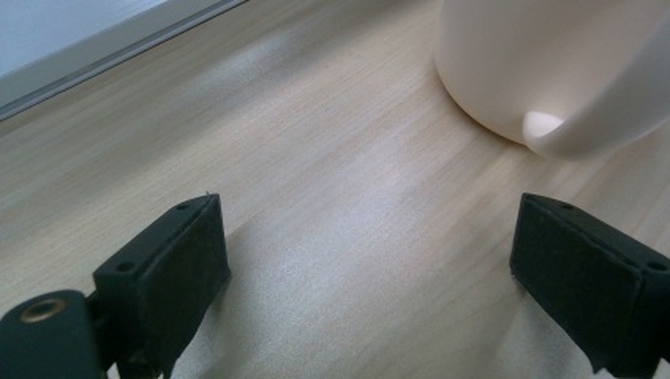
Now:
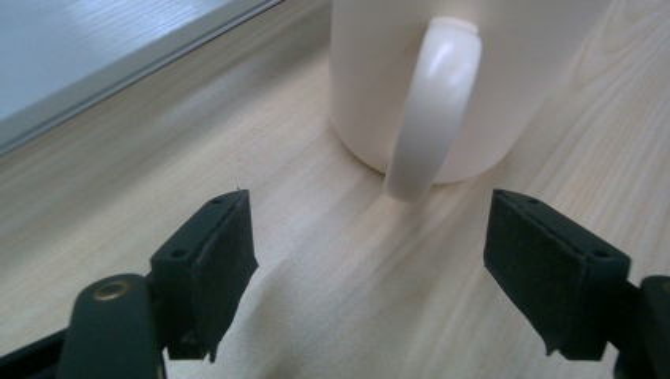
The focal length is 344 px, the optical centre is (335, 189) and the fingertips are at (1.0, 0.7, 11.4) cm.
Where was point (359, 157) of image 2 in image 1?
[470, 113]
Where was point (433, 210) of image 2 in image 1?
[560, 184]
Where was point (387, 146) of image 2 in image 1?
[522, 104]
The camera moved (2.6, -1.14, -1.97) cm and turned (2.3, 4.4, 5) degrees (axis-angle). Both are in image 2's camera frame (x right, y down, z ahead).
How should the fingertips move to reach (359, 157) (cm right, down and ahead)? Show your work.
In image 1: (470, 113)
Lens distortion: small
Corrected for the turn = (470, 113) rotated by (-2.3, -4.4, -5) degrees = (433, 119)
Disparity in x = 433 − 359 = 74 px
Pixels from centre = 433 − 335 = 98 px
Depth = (focal length × move right − pixels from centre × move ahead) / disparity = (344 × 2.6 − 98 × (-1.97)) / 74 = (894.4 − (-193.06)) / 74 = 1087.46 / 74 = 14.7 cm
Right of the camera = (x − centre x) × depth / focal length = (359 − 335) × 14.7 / 344 = 1.0 cm
Down from the camera = (y − centre y) × depth / focal length = (157 − 189) × 14.7 / 344 = -1.4 cm
From the fingertips = (right, down, depth) − fingertips = (1.0, -1.4, 14.7) − (1.0, 0.7, 11.4) = (0.0, -2.1, 3.3) cm
Between the fingers? no
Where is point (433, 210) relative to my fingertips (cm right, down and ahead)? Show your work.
In image 1: (560, 184)
Lens distortion: small
Corrected for the turn = (560, 184) rotated by (-2.3, -4.4, -5) degrees = (523, 180)
Disparity in x = 523 − 433 = 90 px
Pixels from centre = 523 − 335 = 188 px
Depth = (focal length × move right − pixels from centre × move ahead) / disparity = (344 × 2.6 − 188 × (-1.97)) / 90 = (894.4 − (-370.36)) / 90 = 1264.76 / 90 = 14.1 cm
Right of the camera = (x − centre x) × depth / focal length = (433 − 335) × 14.1 / 344 = 4.0 cm
Down from the camera = (y − centre y) × depth / focal length = (210 − 189) × 14.1 / 344 = 0.9 cm
From the fingertips = (right, down, depth) − fingertips = (4.0, 0.9, 14.1) − (1.0, 0.7, 11.4) = (3.0, 0.2, 2.7) cm
Between the fingers? no
